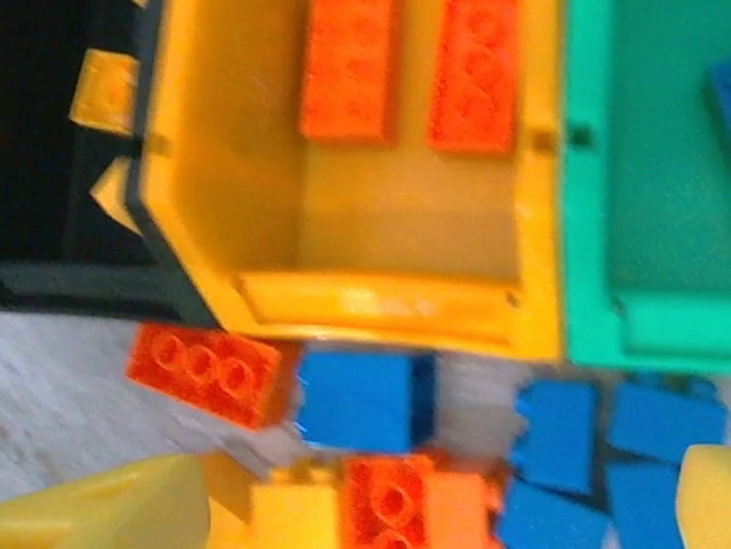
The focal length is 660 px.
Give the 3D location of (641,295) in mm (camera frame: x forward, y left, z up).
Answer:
(174, -76, -6)

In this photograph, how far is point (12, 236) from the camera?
29.0cm

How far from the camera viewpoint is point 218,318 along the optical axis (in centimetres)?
23.8

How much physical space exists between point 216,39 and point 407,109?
0.252 feet

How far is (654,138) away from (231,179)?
0.474 ft

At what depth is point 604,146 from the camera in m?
0.148

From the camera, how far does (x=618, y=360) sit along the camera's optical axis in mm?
185

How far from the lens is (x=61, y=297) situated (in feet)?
0.897

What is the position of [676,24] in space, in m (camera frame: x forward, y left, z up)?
(0.213, -0.109, 0.087)

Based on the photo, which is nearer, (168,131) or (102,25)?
(168,131)

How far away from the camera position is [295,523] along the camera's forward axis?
0.228 m

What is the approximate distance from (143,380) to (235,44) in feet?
0.442

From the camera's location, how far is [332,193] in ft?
0.854

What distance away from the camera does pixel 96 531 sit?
0.241 feet

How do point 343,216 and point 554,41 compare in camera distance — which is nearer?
point 554,41

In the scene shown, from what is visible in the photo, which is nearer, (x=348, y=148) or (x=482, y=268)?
(x=482, y=268)

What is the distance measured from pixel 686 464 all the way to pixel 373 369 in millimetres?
137

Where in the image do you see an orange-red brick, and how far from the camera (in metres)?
(402, 538), 0.222 metres
